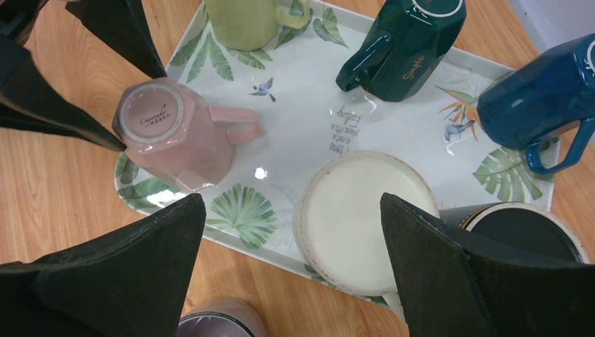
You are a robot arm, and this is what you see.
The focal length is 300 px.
- Say the handle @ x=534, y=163 slides left. Does it end up farther from the gripper? Yes or no?
= no
- Pretend the robot grabs the handle and brings it to the leaf-print tray @ x=323, y=122. Does the gripper carry it left or right in the frame?
= left
- Pick the dark teal mug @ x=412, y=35 as your reference: is the handle to the left or to the right in the frame?
= right
- is the leaf-print tray @ x=323, y=122 down or up from the dark teal mug in the frame
= down
- On the screen, to get to the handle, which vertical direction does the dark teal mug need to take?
= down
